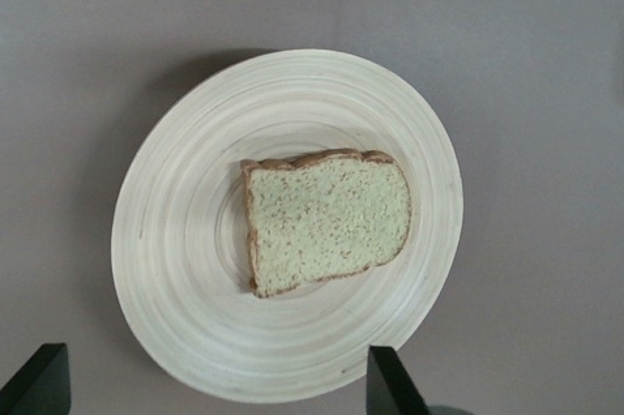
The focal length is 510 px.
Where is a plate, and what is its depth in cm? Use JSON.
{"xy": [295, 345], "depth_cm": 45.9}
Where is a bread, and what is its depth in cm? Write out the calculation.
Pixel: (328, 214)
Endpoints: (248, 229), (410, 209)
Apparent span = sqrt((410 - 248)^2 + (229 - 209)^2) = 163 px
True span: about 14.3 cm
Depth = focal length * true span / apparent span = 510 * 14.3 / 163 = 44.7 cm
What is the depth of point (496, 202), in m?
0.522
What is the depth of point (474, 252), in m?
0.530
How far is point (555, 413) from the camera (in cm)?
63.4
